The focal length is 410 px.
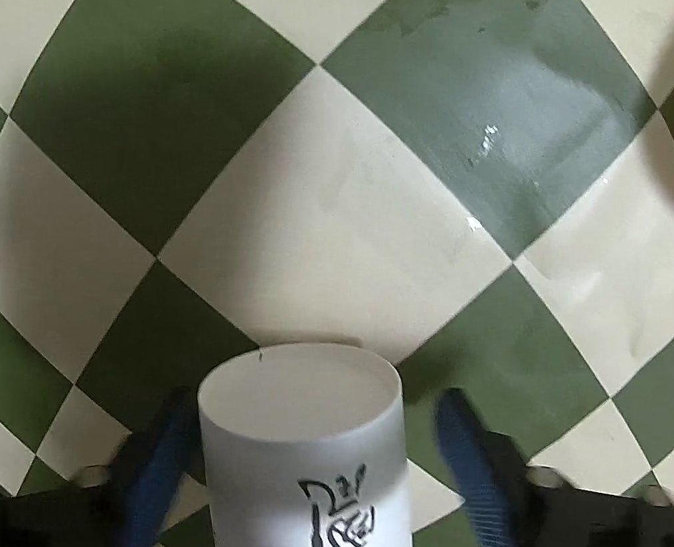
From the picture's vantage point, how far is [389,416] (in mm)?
102

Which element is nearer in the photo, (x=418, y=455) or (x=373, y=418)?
(x=373, y=418)

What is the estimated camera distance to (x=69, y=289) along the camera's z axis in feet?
0.485

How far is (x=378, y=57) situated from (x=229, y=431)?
11.9cm

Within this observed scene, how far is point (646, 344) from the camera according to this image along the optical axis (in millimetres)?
159

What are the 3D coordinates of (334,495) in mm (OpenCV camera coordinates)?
(0, 55, 91)

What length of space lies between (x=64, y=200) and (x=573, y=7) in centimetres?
21.2

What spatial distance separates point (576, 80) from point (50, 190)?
0.677 feet

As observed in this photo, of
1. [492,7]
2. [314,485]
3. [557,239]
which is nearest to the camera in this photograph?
[314,485]

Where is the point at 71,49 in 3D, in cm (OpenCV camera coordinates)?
(-9.9, -8.7, 11.4)

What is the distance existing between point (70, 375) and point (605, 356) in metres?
0.256

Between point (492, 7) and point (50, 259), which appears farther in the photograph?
point (50, 259)

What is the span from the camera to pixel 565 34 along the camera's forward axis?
4.54 inches

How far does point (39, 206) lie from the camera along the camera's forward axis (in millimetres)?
135

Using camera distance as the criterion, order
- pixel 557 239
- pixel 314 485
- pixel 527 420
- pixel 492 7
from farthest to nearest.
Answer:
pixel 527 420 > pixel 557 239 > pixel 492 7 > pixel 314 485

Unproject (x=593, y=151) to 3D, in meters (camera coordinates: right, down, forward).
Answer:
(0.098, -0.047, 0.129)

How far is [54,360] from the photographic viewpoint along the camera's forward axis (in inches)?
6.33

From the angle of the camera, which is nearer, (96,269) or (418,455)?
(96,269)

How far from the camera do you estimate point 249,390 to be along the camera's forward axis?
11.1 cm

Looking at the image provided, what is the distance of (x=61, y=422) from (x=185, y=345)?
0.103 meters

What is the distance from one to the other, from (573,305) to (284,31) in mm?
153

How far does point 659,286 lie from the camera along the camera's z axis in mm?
150

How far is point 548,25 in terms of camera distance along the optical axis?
4.51 inches
